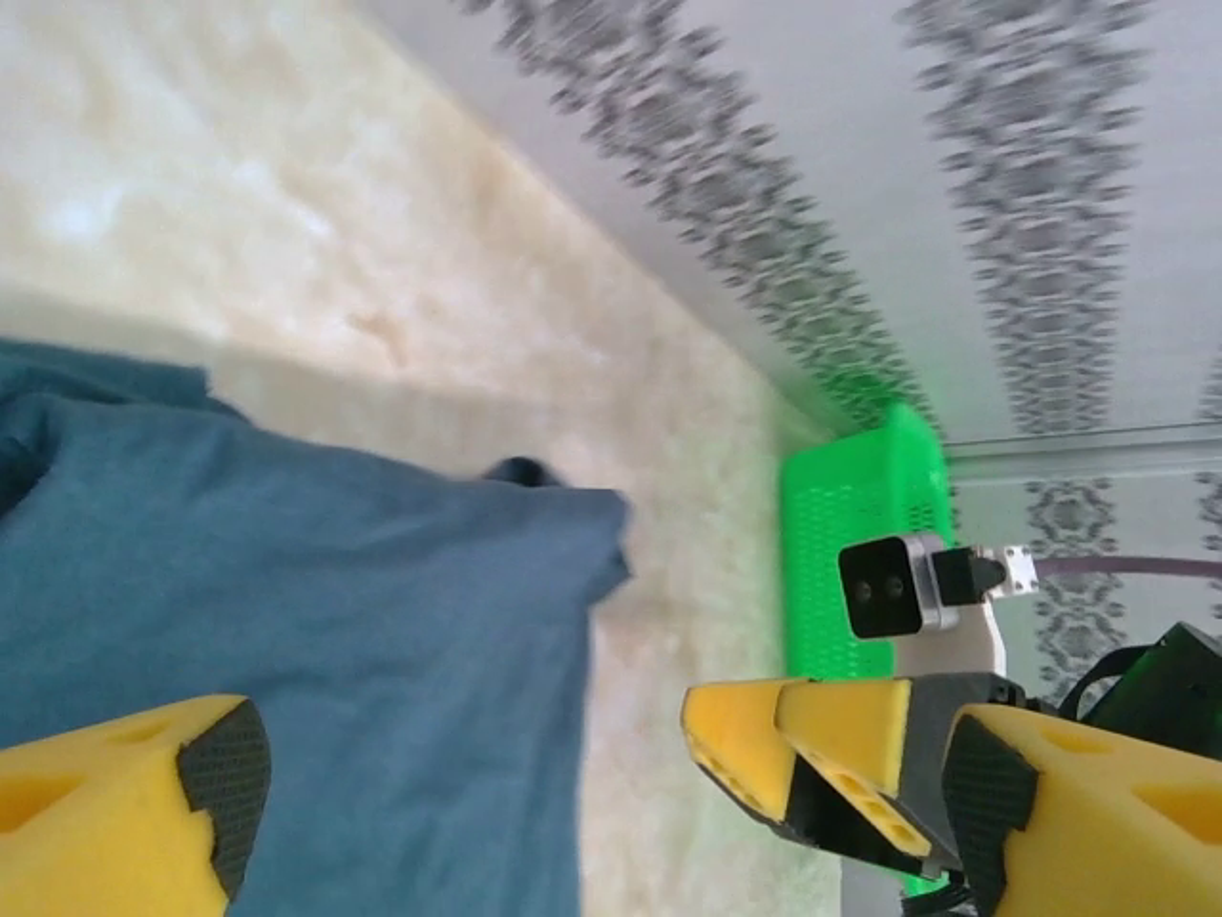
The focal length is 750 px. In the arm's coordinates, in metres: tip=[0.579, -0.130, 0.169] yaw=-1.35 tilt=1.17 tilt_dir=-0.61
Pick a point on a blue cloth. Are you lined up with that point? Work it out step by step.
Blue cloth: at (396, 610)
Spot straight below the gripper: (58, 687)
Gap right in the image ≈ 0.078 m
Gap up in the image ≈ 0.018 m
Image right, in the arm's axes = (cos(yaw), sin(yaw)) = (cos(-1.35), sin(-1.35)) = (0.219, -0.976)
Image up, in the arm's axes = (-sin(yaw), cos(yaw)) = (0.976, 0.219)
Move = gap right × image right + gap up × image up = 0.078 × (0.219, -0.976) + 0.018 × (0.976, 0.219) = (0.035, -0.072) m
Target = tip + move = (0.579, -0.130) + (0.035, -0.072) = (0.614, -0.202) m
Distance to move = √(0.035² + (-0.072)²) = 0.080 m
Lined up (within 0.02 m)? 0.080 ≥ 0.02, so no
